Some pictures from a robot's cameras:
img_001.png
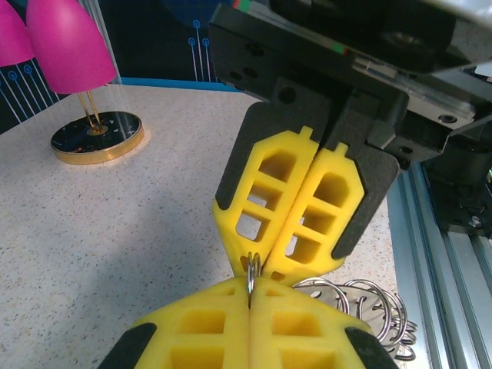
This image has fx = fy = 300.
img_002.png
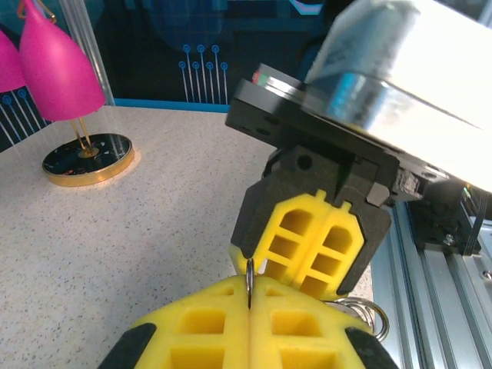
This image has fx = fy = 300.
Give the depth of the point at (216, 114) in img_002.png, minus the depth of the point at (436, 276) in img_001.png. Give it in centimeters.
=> 39.6 centimeters
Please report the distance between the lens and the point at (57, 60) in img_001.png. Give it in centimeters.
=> approx. 33.7 centimeters
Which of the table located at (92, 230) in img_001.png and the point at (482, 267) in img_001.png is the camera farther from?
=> the table located at (92, 230) in img_001.png
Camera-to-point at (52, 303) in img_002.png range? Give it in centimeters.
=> approx. 32.5 centimeters
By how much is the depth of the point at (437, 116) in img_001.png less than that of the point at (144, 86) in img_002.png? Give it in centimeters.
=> 70.2 centimeters
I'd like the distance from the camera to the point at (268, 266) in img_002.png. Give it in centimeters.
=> approx. 12.4 centimeters
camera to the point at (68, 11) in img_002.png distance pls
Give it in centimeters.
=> approx. 69.9 centimeters
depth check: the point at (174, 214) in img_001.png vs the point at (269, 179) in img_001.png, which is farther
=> the point at (174, 214) in img_001.png
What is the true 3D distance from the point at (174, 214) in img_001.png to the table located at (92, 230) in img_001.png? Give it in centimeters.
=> approx. 10.2 centimeters
